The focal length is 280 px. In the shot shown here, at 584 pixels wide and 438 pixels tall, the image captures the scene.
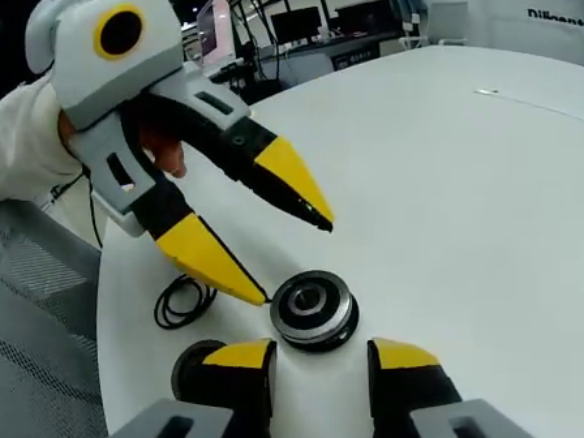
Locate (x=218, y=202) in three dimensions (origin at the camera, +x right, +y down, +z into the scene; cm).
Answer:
(-7.7, -1.7, 28.2)

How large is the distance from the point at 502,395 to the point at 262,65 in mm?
2883

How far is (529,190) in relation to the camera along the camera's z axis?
0.496ft

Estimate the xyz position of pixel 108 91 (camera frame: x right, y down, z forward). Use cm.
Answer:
(-9.3, -6.2, 10.5)

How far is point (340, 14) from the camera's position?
8.540 ft

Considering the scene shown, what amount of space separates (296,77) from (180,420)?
2.560m

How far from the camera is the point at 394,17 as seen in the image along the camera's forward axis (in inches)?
74.14

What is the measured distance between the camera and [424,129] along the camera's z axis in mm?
271

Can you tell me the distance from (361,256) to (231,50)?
2.296ft

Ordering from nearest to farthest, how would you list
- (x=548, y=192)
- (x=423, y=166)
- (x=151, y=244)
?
1. (x=548, y=192)
2. (x=423, y=166)
3. (x=151, y=244)

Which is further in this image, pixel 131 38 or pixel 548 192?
pixel 548 192

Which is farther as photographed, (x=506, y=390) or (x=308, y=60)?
(x=308, y=60)

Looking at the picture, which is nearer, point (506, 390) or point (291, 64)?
point (506, 390)

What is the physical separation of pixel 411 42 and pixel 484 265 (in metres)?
2.518

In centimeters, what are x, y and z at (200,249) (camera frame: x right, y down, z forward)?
(-3.7, 1.2, 10.7)

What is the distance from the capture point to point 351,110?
1.266ft

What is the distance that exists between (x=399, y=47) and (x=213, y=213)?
8.145 ft

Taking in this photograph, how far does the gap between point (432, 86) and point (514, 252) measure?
1.244 ft

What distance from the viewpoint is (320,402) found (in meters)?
0.105

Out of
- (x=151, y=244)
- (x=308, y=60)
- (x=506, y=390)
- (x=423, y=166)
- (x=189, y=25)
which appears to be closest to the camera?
(x=506, y=390)

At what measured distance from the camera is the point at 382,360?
8.1cm

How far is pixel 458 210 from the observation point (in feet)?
0.544

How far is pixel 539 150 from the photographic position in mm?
180
